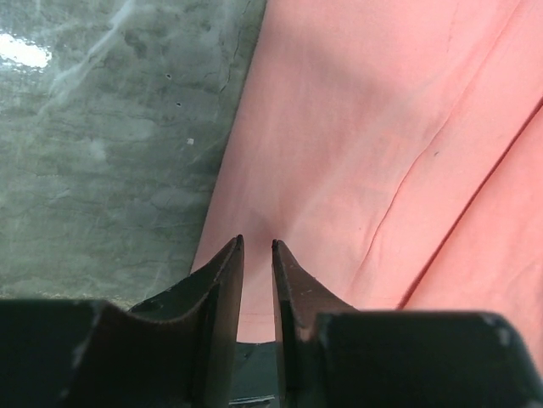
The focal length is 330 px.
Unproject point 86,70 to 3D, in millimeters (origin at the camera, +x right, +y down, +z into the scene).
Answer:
(-60, -45, 108)

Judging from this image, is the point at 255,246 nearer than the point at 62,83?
No

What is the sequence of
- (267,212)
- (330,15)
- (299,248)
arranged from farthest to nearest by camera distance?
(299,248), (267,212), (330,15)

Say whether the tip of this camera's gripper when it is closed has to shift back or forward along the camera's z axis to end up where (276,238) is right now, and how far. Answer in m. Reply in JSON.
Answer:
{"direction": "forward", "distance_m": 0.032}

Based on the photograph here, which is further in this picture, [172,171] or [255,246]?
[255,246]

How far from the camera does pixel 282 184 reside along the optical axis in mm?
163

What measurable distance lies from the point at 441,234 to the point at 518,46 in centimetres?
12.2

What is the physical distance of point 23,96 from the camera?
0.11 m

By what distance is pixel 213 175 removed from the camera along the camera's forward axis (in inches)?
5.78

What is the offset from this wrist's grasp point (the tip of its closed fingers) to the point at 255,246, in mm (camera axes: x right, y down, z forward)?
(-2, 4, 30)

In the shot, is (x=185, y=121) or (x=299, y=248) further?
(x=299, y=248)

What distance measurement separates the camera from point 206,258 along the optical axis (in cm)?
17.0

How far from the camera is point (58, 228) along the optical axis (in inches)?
5.29

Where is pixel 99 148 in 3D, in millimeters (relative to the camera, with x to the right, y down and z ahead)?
(-64, -22, 123)

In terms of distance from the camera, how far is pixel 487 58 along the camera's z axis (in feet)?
0.54

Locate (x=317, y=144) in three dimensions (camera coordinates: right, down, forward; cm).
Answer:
(2.2, -2.9, 15.7)

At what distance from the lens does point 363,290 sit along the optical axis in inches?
9.43

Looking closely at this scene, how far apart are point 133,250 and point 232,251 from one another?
0.190ft

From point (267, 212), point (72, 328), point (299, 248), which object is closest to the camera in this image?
point (72, 328)

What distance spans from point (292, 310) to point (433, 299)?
24.6 centimetres

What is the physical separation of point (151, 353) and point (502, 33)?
0.662 feet

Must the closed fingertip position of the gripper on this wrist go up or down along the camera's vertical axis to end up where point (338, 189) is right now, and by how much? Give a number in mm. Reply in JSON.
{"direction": "up", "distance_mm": 27}

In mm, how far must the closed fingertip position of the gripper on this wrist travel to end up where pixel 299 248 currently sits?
48

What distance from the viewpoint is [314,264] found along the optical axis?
204 mm

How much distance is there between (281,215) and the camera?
173 millimetres

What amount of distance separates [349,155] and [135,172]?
0.10 meters

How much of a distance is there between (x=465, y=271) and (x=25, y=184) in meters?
0.29
